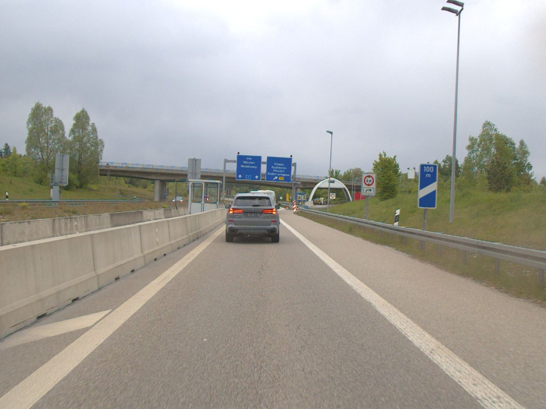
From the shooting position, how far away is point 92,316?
7.51 meters

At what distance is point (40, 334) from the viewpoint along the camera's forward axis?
6.50 metres

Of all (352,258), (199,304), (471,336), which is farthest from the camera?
(352,258)

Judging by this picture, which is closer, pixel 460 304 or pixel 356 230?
pixel 460 304

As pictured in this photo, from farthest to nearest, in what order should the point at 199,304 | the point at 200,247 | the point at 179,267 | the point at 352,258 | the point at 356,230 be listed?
the point at 356,230 → the point at 200,247 → the point at 352,258 → the point at 179,267 → the point at 199,304

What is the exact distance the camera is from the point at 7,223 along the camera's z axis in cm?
1425

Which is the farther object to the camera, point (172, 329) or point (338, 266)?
point (338, 266)

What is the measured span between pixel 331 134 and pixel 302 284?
66887mm

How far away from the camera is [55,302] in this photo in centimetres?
767

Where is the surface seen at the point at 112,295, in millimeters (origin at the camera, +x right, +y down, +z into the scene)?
(-2536, 1372, 9106)

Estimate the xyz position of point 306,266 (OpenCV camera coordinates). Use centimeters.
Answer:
(80, 139, 1356)

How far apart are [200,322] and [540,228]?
17.3m

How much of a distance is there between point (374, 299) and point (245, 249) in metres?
9.31

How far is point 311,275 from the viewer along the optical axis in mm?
11876

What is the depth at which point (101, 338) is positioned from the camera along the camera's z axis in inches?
246

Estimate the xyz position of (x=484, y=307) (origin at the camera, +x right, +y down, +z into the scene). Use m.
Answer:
(3.14, 1.46, 8.53)

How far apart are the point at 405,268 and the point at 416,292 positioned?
3.73 metres

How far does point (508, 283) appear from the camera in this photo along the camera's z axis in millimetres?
10978

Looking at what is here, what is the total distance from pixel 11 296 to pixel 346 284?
236 inches

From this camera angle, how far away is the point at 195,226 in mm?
22348

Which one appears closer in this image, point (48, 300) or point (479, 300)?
point (48, 300)

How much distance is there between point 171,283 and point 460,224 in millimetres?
19235

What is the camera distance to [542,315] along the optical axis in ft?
26.3
